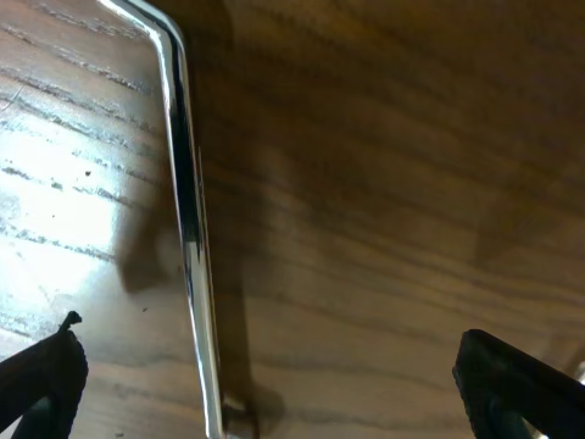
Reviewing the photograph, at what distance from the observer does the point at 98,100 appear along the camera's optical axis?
86 millimetres

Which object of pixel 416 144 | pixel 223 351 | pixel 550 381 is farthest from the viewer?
pixel 223 351

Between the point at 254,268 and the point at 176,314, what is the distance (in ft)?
0.09

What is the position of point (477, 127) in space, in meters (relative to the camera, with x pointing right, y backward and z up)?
(0.044, -0.097, 0.022)

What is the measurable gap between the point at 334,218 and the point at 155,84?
55 millimetres

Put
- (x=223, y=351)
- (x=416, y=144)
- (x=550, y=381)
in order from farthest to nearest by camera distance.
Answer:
(x=223, y=351) → (x=416, y=144) → (x=550, y=381)

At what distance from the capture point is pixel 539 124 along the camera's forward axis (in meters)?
0.10

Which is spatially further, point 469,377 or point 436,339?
point 436,339

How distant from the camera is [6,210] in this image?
3.75 inches

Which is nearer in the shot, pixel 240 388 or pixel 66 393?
pixel 66 393

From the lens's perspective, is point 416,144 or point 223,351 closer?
point 416,144

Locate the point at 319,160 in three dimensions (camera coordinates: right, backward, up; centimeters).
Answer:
(0.7, -9.7, 1.4)

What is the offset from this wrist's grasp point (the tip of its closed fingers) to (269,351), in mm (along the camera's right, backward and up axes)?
(-1, -30, -7)

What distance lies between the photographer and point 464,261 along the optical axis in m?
0.12

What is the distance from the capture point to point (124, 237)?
102mm

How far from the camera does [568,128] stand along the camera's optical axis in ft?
0.33

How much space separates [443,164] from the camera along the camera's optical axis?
10.1cm

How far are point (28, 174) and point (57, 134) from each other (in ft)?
0.04

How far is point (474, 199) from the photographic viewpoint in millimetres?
106

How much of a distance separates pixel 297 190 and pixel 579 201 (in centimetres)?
7.6

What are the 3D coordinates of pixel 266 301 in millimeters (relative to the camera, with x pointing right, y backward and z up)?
(-8, -116, -24)

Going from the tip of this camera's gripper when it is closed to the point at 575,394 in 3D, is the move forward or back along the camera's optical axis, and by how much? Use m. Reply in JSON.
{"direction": "back", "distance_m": 0.026}

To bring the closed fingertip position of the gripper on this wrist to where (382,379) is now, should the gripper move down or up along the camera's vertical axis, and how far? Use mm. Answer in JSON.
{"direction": "down", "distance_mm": 20}

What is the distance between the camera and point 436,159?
100 millimetres

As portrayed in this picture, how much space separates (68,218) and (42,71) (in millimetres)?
36

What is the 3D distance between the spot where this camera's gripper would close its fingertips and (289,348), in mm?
32

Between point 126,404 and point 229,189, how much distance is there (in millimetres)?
88
